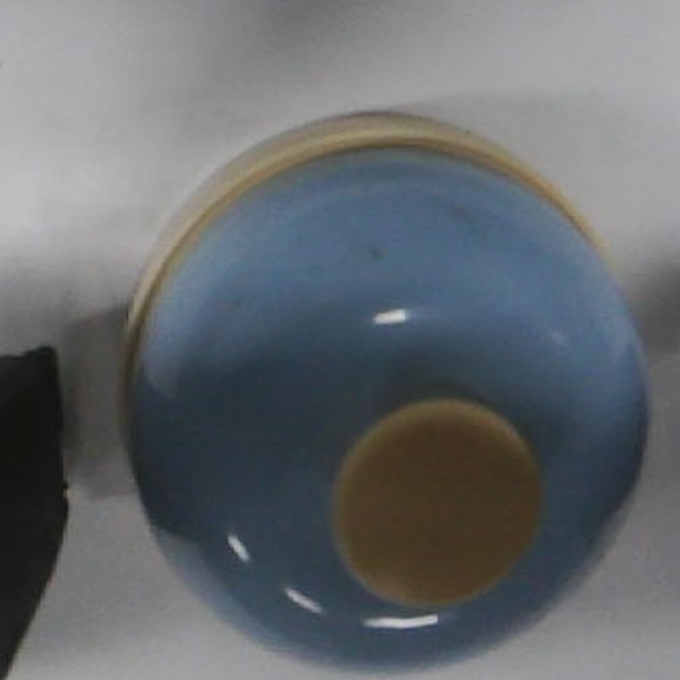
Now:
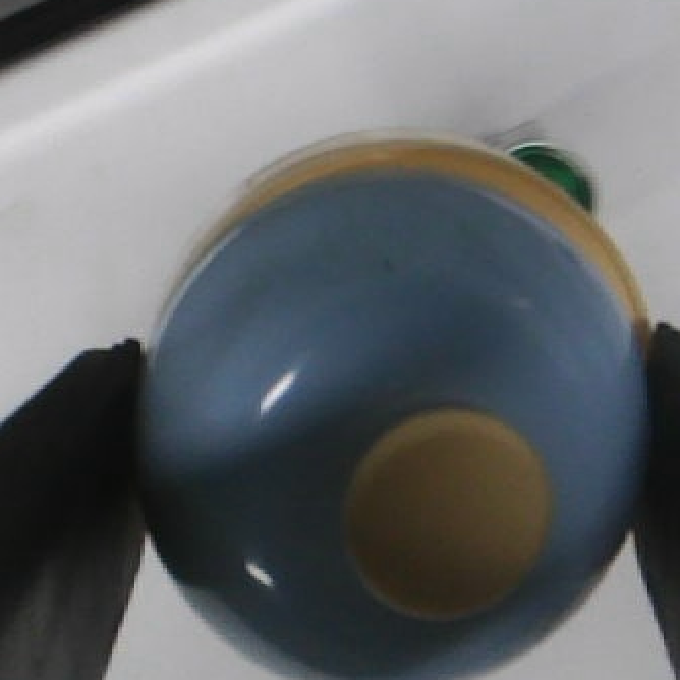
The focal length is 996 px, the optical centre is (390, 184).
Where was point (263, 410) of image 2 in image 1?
moved
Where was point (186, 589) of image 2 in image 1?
on the gripper
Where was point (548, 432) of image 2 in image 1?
moved
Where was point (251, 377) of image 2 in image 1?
moved
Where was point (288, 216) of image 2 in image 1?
moved
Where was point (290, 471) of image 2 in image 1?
moved
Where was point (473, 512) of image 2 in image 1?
moved
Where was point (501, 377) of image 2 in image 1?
moved
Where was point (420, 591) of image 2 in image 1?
moved
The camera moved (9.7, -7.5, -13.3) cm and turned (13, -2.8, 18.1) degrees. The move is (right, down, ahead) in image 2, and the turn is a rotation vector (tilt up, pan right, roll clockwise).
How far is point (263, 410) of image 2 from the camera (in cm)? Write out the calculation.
In image 1: it moved, so can't triangulate
Depth: about 9.3 cm
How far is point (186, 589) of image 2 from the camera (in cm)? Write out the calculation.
In image 1: it moves with the camera, so can't triangulate
Depth: about 10.0 cm
